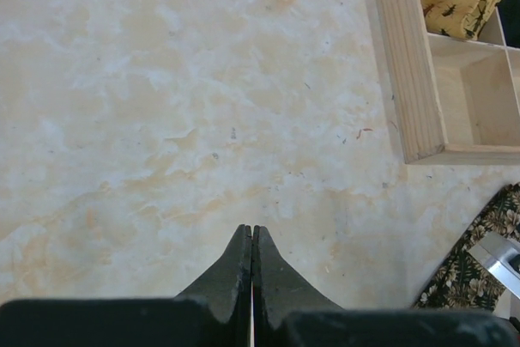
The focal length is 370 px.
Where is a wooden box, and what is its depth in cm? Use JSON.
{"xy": [499, 105], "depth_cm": 38.6}
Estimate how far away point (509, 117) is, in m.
0.38
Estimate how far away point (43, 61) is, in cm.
26.7
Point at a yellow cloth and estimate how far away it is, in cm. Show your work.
Pixel: (459, 3)
Endpoints: (423, 10), (493, 10)
Apparent size = 493 - 423 = 70 px
Physical size ≈ 7.1 cm
Depth = focal length · physical size / apparent size = 370 · 7.1 / 70 = 37.5 cm
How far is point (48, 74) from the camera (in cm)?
26.7
